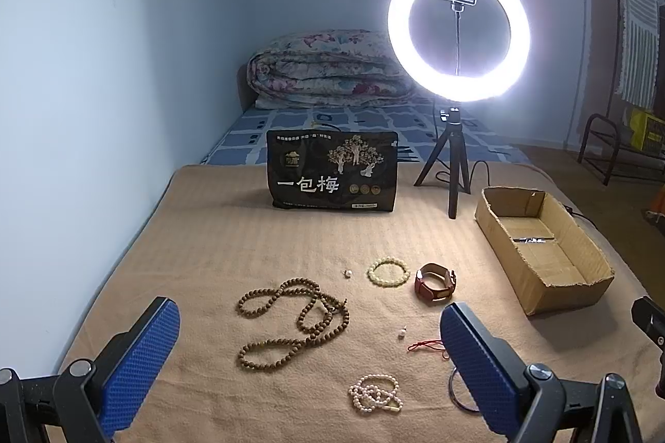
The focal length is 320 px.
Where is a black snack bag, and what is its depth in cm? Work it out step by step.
Location: (315, 167)
Opposite edges: (267, 167), (396, 171)
Span in the image = √((396 - 267)² + (171 - 167)²) = 129 px
Physical span ≈ 23.6 cm
Distance = focal length · physical span / span in the image = 320 · 23.6 / 129 = 58.5 cm
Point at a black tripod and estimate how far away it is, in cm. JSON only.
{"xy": [452, 118], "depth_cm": 53.3}
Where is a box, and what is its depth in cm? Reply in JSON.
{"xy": [555, 267], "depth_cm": 40.6}
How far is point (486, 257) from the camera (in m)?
0.457
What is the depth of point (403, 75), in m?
1.192
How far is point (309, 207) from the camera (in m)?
0.606
